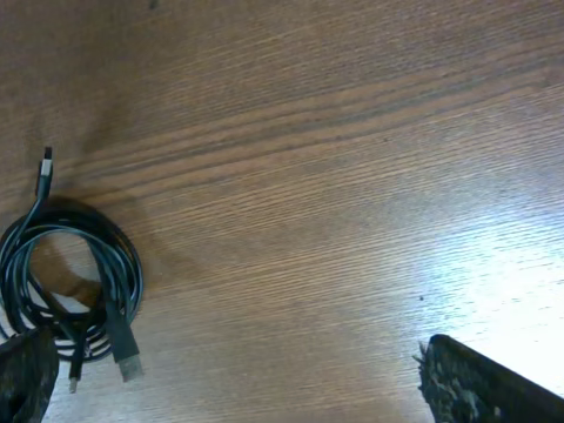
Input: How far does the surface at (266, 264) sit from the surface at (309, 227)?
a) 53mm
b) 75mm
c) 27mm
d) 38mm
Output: d)
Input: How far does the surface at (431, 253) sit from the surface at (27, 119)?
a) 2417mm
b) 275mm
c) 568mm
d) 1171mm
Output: b)
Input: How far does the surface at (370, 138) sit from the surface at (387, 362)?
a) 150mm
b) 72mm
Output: a)
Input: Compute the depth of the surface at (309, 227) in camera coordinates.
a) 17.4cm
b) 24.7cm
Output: b)
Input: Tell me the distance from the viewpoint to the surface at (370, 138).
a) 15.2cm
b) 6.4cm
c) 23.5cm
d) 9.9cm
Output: c)
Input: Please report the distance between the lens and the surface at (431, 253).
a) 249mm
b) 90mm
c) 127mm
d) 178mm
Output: a)
